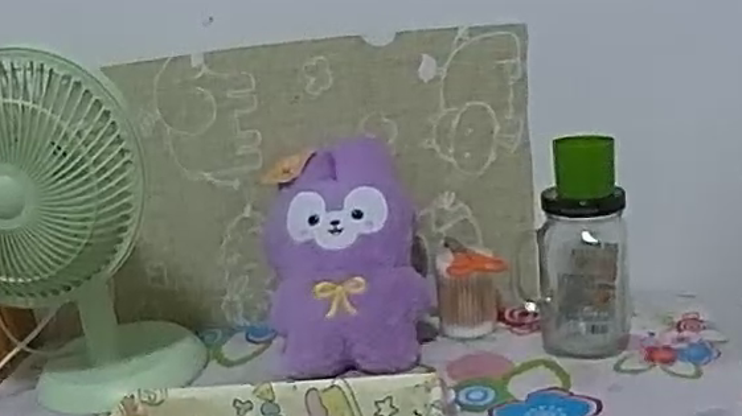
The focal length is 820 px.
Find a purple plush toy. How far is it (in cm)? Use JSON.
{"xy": [348, 303], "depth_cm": 69.0}
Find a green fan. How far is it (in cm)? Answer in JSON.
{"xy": [24, 172], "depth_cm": 54.4}
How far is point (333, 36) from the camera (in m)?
0.744
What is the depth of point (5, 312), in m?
0.779
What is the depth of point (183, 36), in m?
0.734
